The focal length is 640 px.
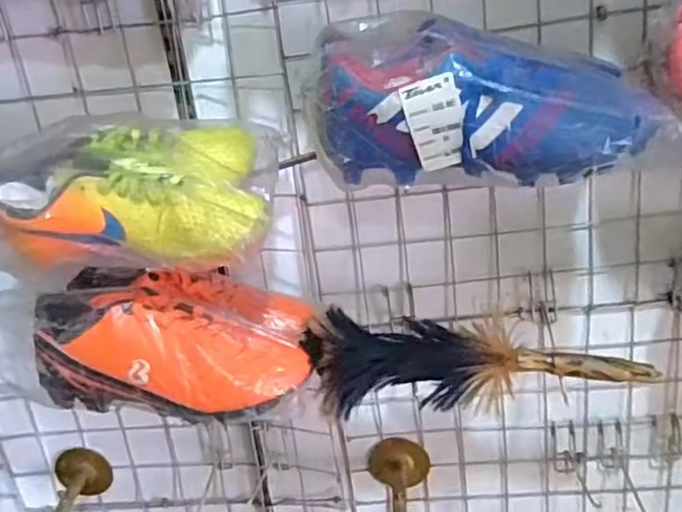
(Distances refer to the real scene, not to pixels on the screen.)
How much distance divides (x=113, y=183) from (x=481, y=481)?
58.5 centimetres

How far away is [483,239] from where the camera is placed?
0.696 m

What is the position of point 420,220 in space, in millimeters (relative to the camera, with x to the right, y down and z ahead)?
(86, -39, 691)

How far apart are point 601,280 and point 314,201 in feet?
1.071

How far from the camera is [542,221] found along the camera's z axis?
2.242 feet

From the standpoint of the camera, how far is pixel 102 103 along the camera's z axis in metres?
0.661

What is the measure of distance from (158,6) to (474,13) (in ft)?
0.999

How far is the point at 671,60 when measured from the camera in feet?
1.661

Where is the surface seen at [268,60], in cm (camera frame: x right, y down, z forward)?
(-7.3, -19.6, 64.0)

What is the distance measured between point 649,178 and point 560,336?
197mm

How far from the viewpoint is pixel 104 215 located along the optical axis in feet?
1.651

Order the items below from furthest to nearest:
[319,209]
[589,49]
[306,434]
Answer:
[306,434], [319,209], [589,49]

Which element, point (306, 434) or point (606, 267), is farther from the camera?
point (306, 434)

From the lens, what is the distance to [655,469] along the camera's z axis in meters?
0.796

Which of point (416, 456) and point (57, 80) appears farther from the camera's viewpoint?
point (416, 456)

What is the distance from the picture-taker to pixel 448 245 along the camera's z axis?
0.700 metres

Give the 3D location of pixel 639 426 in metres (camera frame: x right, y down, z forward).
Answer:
(0.361, 0.206, 0.769)

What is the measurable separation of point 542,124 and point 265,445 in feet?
1.754

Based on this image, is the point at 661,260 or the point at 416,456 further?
the point at 416,456

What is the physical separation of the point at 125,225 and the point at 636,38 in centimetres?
49.6

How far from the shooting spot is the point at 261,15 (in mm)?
623

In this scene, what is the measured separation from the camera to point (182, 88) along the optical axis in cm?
64.9

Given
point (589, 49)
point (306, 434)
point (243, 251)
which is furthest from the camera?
point (306, 434)
